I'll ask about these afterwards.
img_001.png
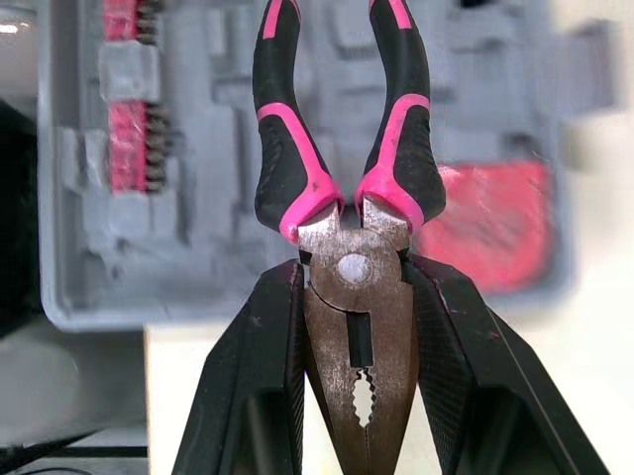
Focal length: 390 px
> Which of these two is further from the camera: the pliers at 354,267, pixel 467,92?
Farther: pixel 467,92
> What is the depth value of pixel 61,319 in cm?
That's 18.6 cm.
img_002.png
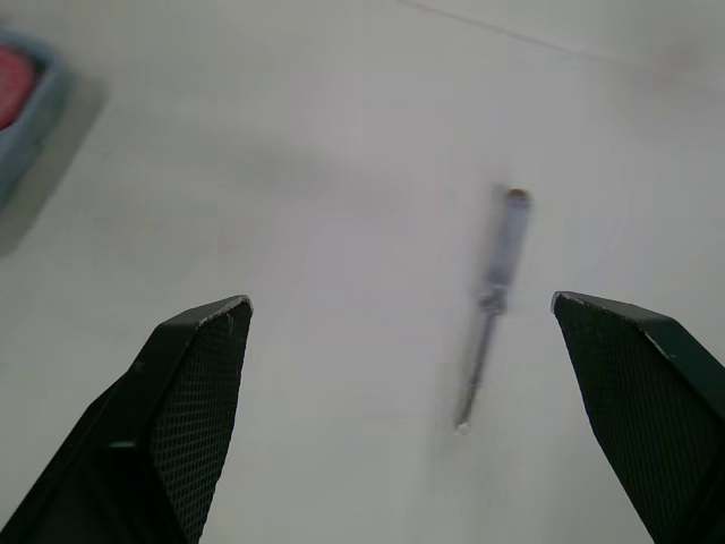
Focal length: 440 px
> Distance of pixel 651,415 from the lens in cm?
The depth is 6.9 cm.
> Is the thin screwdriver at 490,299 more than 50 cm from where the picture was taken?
No
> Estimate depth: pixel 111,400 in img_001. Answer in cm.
Roughly 30.7 cm from the viewpoint.
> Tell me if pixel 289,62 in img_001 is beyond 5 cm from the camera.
Yes
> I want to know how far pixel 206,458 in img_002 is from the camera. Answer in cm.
Roughly 7.3 cm from the viewpoint.
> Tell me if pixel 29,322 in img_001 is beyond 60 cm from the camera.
No
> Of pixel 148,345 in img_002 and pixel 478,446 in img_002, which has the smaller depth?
Looks like pixel 148,345 in img_002.
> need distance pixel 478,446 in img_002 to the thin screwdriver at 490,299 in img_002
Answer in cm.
It's about 7.2 cm.
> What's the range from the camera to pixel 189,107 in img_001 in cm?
The camera is 19.9 cm from pixel 189,107 in img_001.
